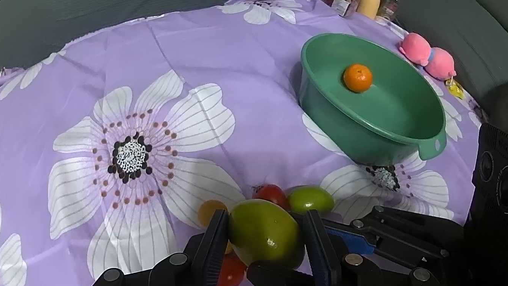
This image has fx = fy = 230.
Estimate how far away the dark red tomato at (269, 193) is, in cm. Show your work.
Physical size ≈ 2.9 cm
Edge pixels: (258, 189), (287, 200)
Size in the image = sqrt((287 - 258)^2 + (200 - 189)^2) = 31 px
Depth = focal length * physical size / size in the image = 230 * 2.9 / 31 = 21.5 cm
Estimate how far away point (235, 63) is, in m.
0.333
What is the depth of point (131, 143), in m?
0.213
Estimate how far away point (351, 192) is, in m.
0.212
